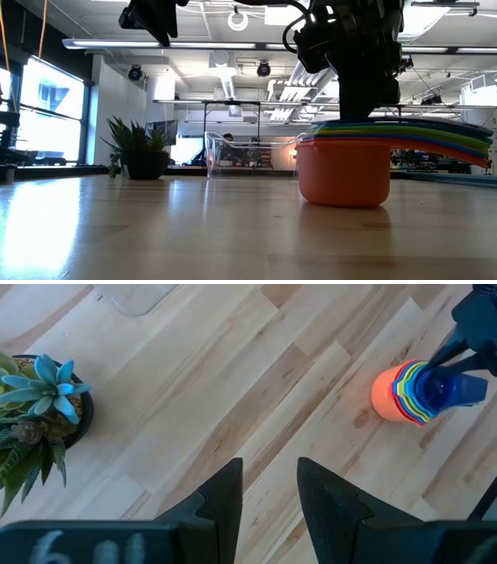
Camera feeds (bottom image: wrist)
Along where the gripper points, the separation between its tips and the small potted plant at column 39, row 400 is 11 cm.
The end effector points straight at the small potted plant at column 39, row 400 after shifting 19 cm to the left and 0 cm up.
